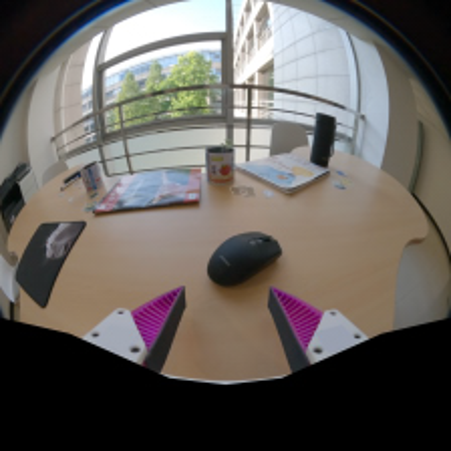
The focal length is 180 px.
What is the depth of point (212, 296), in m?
0.208
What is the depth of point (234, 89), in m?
1.285
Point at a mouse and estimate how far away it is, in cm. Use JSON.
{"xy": [240, 256], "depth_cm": 21.5}
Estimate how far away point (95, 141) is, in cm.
150.7
